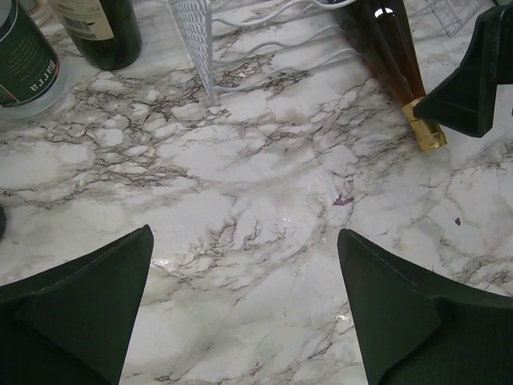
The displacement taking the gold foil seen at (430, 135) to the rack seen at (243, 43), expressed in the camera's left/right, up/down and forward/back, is 22.2 cm left, 12.8 cm up and 4.1 cm forward.
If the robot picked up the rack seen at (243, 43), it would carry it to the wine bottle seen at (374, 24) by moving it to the right in the frame.
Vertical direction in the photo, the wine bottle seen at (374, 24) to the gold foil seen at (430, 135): down.
